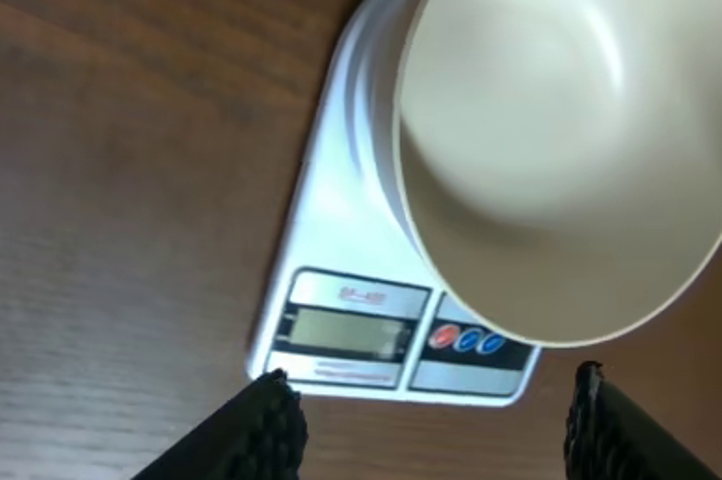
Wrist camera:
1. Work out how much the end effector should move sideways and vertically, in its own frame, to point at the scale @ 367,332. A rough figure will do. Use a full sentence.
In the end effector's frame, pointing the fingers straight at the scale @ 367,332 calls for a shift of 3 centimeters to the left and 11 centimeters down.
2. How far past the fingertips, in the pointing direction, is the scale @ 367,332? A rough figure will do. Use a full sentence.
Along where the gripper points, the separation between its tips and the scale @ 367,332 is 15 centimeters.
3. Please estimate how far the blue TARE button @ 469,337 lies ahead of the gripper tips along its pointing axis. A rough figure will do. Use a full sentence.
In the pointing direction, the distance still to close between the jaws and the blue TARE button @ 469,337 is 17 centimeters.
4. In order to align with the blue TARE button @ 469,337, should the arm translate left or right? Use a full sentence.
To center on the blue TARE button @ 469,337, the arm must translate right.
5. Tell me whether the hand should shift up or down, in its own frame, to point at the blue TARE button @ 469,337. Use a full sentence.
For pointing at the blue TARE button @ 469,337, the required vertical shift in the gripper's frame is down.
